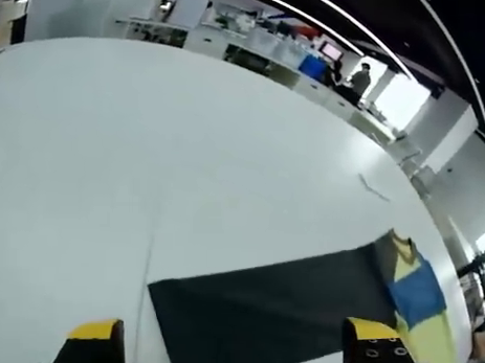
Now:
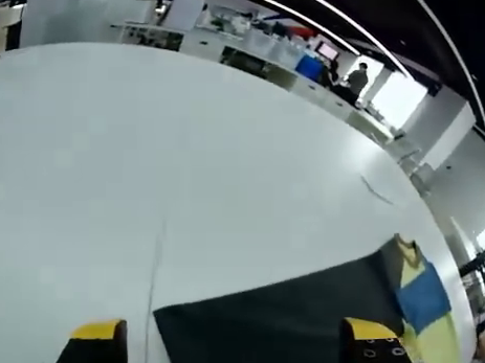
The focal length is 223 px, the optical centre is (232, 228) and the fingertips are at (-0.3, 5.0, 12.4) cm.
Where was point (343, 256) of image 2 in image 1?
[335, 246]
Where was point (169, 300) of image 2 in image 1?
[163, 275]
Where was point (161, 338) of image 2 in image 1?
[154, 310]
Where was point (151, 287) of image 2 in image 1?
[146, 262]
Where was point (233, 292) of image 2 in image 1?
[224, 271]
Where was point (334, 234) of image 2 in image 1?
[328, 225]
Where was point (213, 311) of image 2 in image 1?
[205, 288]
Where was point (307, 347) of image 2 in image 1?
[297, 331]
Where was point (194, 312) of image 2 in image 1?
[187, 287]
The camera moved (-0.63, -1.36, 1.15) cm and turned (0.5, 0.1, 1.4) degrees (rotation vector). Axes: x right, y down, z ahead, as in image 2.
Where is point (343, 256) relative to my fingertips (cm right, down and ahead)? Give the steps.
Match in image 1: (335, 246)
Lens distortion: too large to triangulate
Depth by eye ~ 27.1 cm
Right of the camera ~ 14.9 cm
Down from the camera ~ 3.9 cm
From the fingertips = (right, down, depth) - fingertips = (14.9, 3.9, 27.1) - (-0.3, 5.0, 12.4) = (15.2, -1.1, 14.7) cm
Between the fingers? no
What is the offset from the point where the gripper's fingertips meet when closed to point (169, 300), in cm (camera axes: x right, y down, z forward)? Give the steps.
Match in image 1: (163, 275)
Lens distortion: too large to triangulate
Depth by eye ~ 15.8 cm
Right of the camera ~ -4.8 cm
Down from the camera ~ 5.5 cm
From the fingertips = (right, down, depth) - fingertips = (-4.8, 5.5, 15.8) - (-0.3, 5.0, 12.4) = (-4.5, 0.5, 3.4) cm
Between the fingers? no
